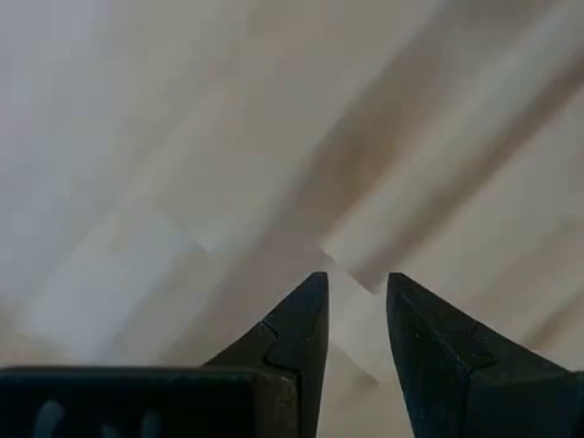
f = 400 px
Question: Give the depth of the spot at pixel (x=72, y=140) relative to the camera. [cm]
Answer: It's roughly 23.8 cm from the lens.

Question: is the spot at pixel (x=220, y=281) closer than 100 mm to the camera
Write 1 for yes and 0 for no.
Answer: 0

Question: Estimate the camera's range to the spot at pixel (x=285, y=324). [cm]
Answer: I'd say 7.4 cm.

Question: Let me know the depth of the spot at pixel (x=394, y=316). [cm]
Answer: Estimated at 9.5 cm.

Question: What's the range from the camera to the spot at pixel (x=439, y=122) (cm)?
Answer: Close to 21.4 cm.

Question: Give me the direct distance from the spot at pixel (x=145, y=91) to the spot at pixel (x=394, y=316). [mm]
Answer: Around 196 mm.

